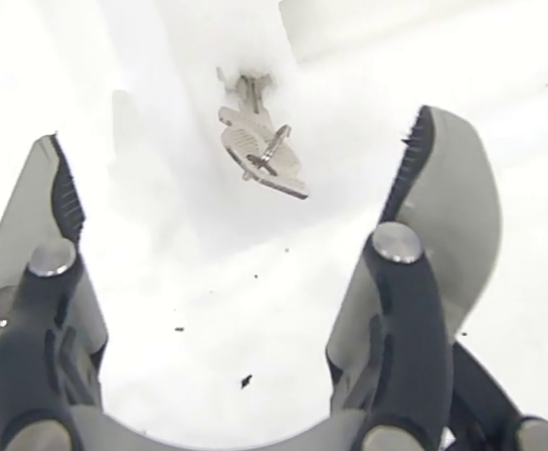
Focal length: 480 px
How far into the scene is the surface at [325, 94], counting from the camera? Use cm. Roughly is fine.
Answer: 15 centimetres
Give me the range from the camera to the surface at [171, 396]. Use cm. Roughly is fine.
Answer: 24 centimetres
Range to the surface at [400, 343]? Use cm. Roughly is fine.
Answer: 8 centimetres
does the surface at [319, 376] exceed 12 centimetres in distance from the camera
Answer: yes
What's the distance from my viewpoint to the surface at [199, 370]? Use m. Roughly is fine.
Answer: 0.24 metres
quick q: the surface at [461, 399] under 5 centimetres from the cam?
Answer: no
